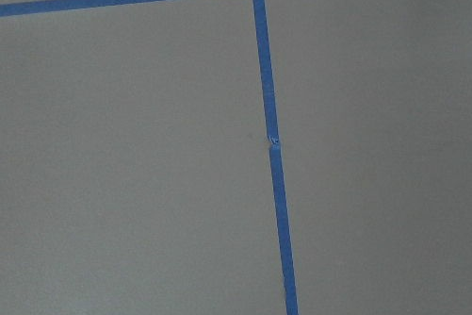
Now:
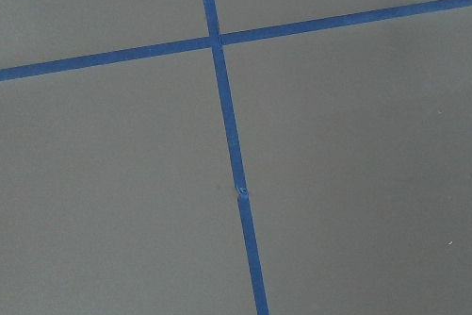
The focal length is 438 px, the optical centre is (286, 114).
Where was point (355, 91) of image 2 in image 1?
[397, 47]
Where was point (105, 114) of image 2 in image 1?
[142, 54]
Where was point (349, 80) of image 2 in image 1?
[391, 36]
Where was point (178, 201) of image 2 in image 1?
[209, 146]
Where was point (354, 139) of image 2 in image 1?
[392, 97]
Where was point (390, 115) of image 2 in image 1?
[431, 75]
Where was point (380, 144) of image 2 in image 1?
[418, 104]
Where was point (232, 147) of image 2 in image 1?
[266, 96]
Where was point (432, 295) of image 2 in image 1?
[459, 261]
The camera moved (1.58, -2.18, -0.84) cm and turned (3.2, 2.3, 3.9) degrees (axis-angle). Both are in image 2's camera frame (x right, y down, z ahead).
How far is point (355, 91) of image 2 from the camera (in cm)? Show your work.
Same point in image 1: (397, 47)
Lens distortion: small
Corrected for the turn = (397, 47) rotated by (-3.2, -2.3, -3.9) degrees = (374, 66)
Parallax in y = 66 - 91 = -25 px
Pixels from centre = 66 - 114 = -48 px
Depth = (focal length * move down - pixels from centre * move ahead) / parallax = (438 * (-2.18) - (-48) * (-0.84)) / (-25) = (-954.84 - 40.32) / (-25) = -995.16 / (-25) = 39.8 cm
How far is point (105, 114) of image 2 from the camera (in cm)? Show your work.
Same point in image 1: (142, 54)
Lens distortion: small
Corrected for the turn = (142, 54) rotated by (-3.2, -2.3, -3.9) degrees = (120, 89)
Parallax in y = 89 - 114 = -25 px
Pixels from centre = 89 - 114 = -25 px
Depth = (focal length * move down - pixels from centre * move ahead) / parallax = (438 * (-2.18) - (-25) * (-0.84)) / (-25) = (-954.84 - 21) / (-25) = -975.84 / (-25) = 39.0 cm
